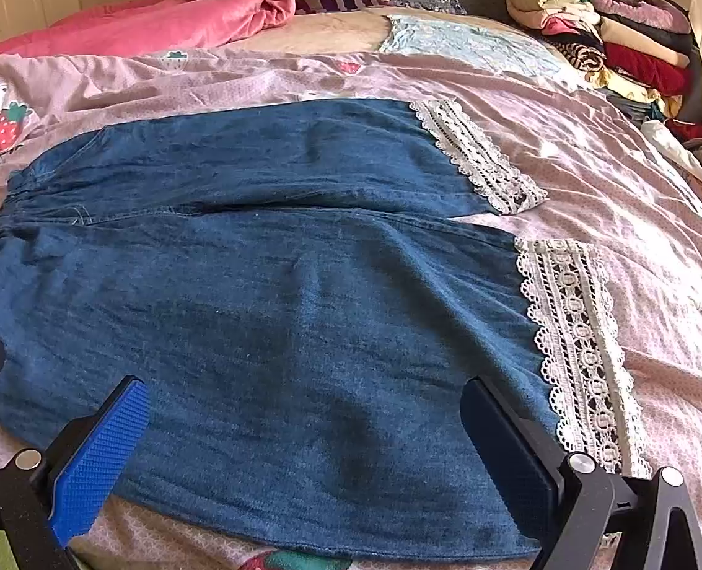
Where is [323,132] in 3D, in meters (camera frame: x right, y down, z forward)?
(-0.024, -0.144, 0.341)

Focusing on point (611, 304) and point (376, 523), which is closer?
point (376, 523)

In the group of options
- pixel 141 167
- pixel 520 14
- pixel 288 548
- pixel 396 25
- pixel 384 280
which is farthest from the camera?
pixel 520 14

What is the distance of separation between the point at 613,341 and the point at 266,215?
24.6 centimetres

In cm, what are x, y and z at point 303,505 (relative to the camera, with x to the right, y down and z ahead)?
(-1.7, 9.1, 13.8)

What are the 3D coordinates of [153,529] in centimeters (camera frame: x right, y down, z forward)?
(-8.6, 11.4, 13.1)

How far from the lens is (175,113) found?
384mm

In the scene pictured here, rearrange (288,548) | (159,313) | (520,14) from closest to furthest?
1. (288,548)
2. (159,313)
3. (520,14)

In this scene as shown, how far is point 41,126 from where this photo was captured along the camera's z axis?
38.5cm

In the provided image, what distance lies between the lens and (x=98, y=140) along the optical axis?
1.043 ft

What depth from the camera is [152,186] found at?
0.28 meters

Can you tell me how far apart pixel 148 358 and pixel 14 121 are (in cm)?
53.8

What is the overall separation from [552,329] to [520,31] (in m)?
1.64

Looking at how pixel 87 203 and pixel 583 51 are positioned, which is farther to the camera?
pixel 583 51

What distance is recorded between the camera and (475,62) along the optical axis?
0.70 metres

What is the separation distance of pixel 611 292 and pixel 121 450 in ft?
0.95

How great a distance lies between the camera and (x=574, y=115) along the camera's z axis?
49.2 cm

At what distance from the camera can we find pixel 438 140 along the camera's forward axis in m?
0.38

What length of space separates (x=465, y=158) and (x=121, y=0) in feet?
8.82

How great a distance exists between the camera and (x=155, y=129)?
13.40 inches

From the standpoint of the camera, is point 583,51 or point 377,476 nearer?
point 377,476

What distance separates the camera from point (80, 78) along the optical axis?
1.401 ft

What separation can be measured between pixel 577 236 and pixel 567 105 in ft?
1.30
